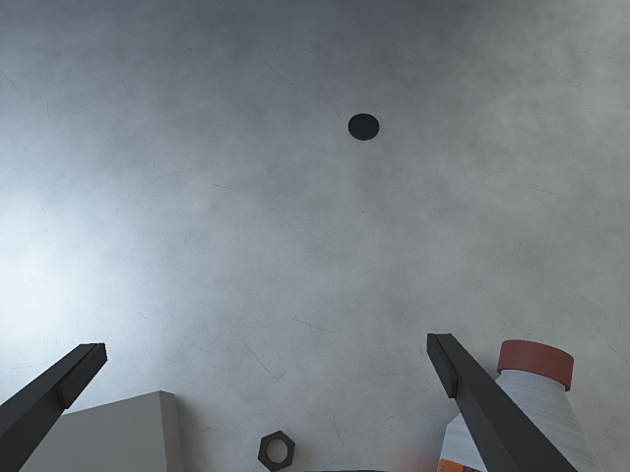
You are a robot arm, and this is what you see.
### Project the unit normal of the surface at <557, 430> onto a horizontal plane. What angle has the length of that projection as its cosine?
57 deg.

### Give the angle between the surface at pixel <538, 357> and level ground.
16 deg.

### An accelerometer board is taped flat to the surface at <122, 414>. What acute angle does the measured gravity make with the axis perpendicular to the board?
0 deg.

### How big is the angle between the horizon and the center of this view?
67 deg.

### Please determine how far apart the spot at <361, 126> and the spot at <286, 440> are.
19.1 centimeters.

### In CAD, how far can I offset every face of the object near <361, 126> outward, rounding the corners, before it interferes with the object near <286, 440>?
17.8 centimeters.

